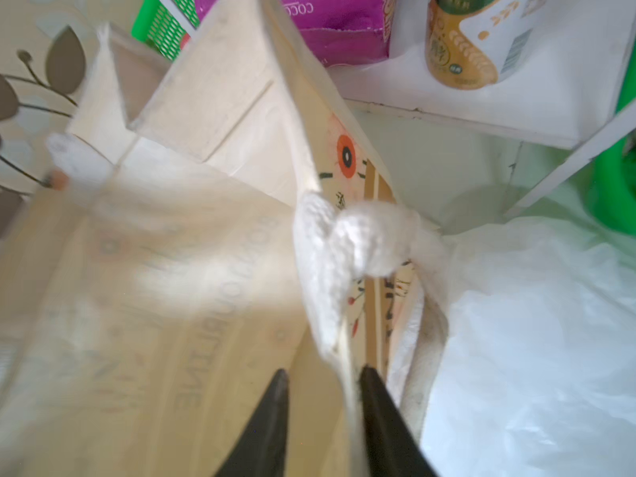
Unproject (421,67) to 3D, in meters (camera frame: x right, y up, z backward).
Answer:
(0.079, 0.122, -0.197)

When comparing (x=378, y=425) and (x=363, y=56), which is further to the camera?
(x=363, y=56)

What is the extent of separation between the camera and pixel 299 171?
7.8 centimetres

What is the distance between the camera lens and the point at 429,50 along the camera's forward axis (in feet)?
0.565

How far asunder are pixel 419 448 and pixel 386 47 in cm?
21.9

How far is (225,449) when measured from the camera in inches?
6.97

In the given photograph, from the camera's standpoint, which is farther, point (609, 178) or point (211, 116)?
point (609, 178)

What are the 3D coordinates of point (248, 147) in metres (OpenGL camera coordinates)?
(-0.040, 0.050, -0.156)

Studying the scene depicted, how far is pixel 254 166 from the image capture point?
6.81 inches

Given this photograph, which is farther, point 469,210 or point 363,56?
point 469,210

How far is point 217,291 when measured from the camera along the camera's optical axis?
0.219m

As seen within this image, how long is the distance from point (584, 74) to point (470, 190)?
16.8 centimetres

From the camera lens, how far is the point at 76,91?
52.5 cm

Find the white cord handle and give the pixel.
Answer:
(351, 243)

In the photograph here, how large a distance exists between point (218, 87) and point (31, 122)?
601mm

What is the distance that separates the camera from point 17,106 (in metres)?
0.465

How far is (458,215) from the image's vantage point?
1.054 ft

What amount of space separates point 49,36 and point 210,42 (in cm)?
61.3
